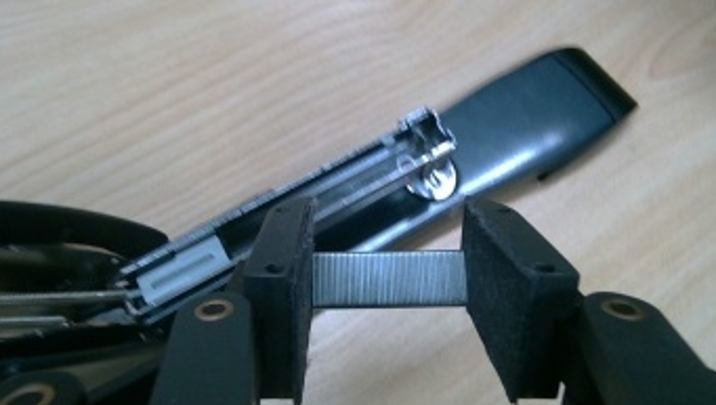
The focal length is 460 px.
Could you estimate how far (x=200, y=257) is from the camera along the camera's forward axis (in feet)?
0.47

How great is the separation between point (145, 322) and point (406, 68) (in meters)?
0.17

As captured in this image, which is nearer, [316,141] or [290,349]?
[290,349]

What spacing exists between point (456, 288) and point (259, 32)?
0.19 m

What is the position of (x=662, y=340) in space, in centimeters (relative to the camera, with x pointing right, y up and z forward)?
(4.2, -1.9, 6.3)

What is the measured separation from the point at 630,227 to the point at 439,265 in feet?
0.45

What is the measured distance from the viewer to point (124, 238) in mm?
141

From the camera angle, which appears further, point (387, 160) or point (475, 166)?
point (475, 166)

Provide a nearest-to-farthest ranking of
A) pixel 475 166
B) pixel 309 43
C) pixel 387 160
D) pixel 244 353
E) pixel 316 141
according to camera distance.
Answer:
pixel 244 353
pixel 387 160
pixel 475 166
pixel 316 141
pixel 309 43

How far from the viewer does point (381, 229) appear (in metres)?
0.18

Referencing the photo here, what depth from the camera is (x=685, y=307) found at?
18.4 centimetres

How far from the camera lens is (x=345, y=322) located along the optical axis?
17.8cm

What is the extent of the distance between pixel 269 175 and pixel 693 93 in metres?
0.21

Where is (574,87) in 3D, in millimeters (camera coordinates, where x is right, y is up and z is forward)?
(95, 51, 204)

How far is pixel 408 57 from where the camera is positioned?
0.23m

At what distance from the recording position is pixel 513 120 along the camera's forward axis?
197 millimetres

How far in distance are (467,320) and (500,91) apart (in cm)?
10.0

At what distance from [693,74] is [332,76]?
17.8 cm

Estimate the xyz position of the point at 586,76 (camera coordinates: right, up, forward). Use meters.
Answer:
(0.102, 0.056, 0.208)

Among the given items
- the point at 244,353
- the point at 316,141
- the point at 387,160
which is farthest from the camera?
the point at 316,141

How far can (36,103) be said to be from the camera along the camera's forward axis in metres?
0.22

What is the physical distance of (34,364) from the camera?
0.09 m
